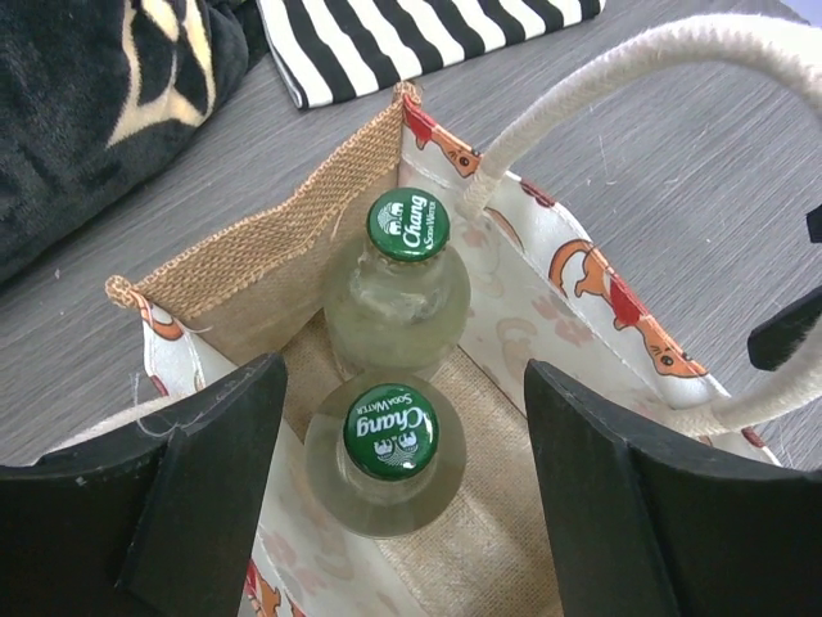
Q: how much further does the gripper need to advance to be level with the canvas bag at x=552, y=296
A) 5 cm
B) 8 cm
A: A
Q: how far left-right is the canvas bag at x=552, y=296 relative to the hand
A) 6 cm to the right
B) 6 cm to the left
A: A
